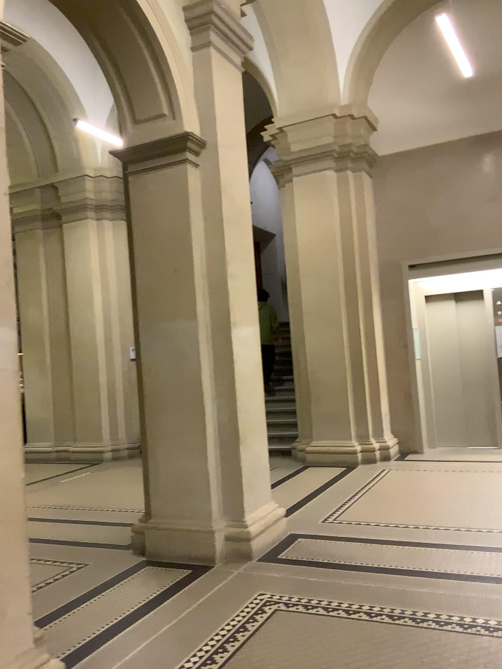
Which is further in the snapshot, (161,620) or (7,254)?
(161,620)

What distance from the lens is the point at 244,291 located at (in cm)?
498

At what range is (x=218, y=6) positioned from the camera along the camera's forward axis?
477 cm

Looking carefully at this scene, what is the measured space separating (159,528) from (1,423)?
241 cm

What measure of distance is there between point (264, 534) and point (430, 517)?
4.45 ft

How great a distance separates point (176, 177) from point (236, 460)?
2.25 metres

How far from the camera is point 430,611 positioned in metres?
3.38

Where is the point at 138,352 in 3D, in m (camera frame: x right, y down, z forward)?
(-0.86, 0.13, 4.62)

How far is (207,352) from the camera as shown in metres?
4.70

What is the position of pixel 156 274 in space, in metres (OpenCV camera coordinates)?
(-0.73, -0.46, 4.64)

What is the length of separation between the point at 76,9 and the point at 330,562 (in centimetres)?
432

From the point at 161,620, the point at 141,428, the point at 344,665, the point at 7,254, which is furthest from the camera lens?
the point at 141,428

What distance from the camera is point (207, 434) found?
4.60 metres

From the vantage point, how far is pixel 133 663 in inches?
120

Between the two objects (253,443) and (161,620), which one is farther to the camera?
(253,443)

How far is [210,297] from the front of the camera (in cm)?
474

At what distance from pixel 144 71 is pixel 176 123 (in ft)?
1.40

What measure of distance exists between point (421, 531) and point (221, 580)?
1.62m

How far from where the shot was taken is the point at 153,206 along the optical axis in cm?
466

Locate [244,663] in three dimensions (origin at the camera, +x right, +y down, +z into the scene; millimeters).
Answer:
(-31, 1597, 2958)

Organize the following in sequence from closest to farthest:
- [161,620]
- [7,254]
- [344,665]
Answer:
[7,254], [344,665], [161,620]

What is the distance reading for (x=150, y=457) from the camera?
4683 mm

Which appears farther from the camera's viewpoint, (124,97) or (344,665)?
(124,97)
